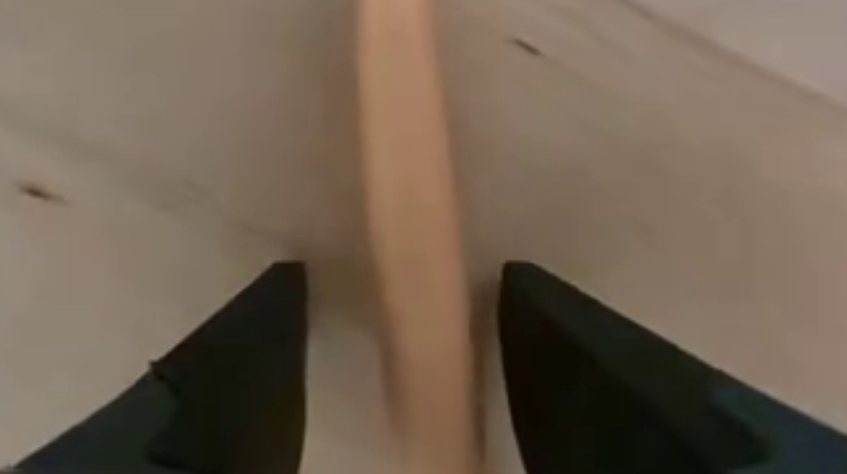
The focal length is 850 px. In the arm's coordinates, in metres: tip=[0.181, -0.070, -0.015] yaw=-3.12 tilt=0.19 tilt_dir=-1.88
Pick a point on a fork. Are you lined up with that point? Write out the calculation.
Fork: pixel (410, 222)
Going straight down, the gripper lands at: (387, 300)
Offset right in the picture: about 0.001 m
Offset up in the picture: about 0.013 m
Picture right, in the arm's axes = (cos(yaw), sin(yaw)) = (cos(-3.12), sin(-3.12)) = (-1.000, -0.022)
Picture up, in the arm's axes = (-sin(yaw), cos(yaw)) = (0.022, -1.000)
Move = offset right * picture right + offset up * picture up = 0.001 * (-1.000, -0.022) + 0.013 * (0.022, -1.000) = (-0.001, -0.013) m
Goal = tip + move = (0.181, -0.070) + (-0.001, -0.013) = (0.180, -0.083) m
Length of the move = sqrt((-0.001)^2 + (-0.013)^2) = 0.013 m
Lined up (within 0.02 m)? 0.013 < 0.02, so yes
